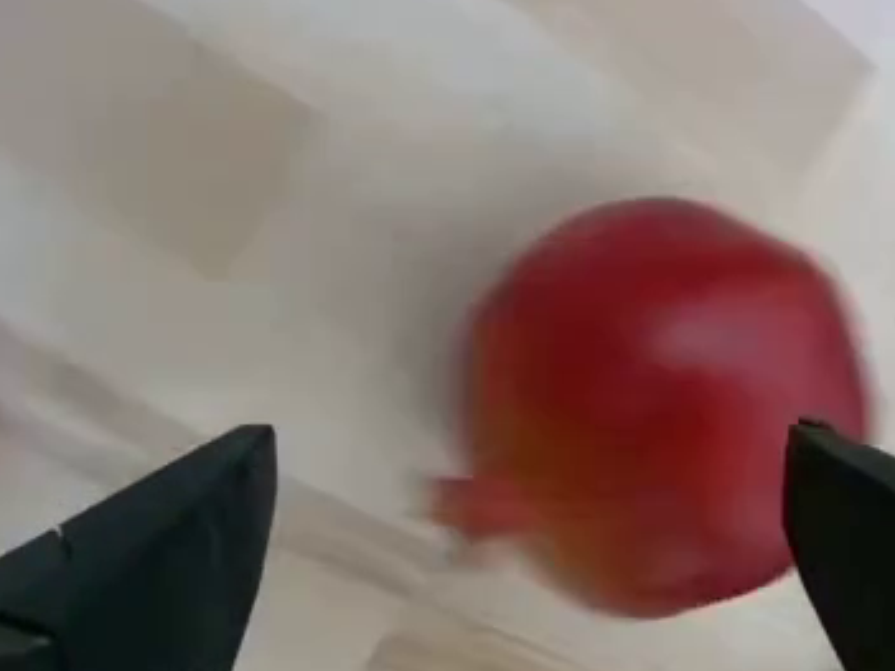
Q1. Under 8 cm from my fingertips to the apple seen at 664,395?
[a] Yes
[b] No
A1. [a]

